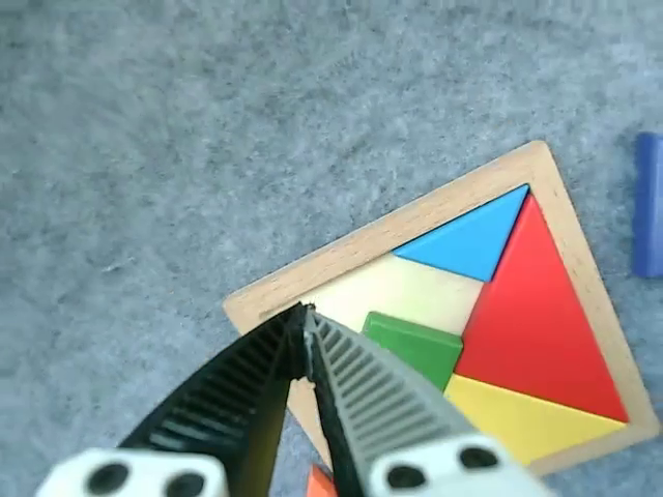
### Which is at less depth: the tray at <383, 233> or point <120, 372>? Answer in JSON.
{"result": "tray at <383, 233>"}

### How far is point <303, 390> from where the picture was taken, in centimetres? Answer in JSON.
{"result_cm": 17.9}

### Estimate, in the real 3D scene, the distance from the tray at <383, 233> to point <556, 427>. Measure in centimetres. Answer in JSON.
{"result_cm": 9.9}

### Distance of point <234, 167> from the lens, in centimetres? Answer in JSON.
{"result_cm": 16.2}

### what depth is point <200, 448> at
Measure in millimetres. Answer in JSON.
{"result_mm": 81}

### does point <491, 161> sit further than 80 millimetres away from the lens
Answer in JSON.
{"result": true}

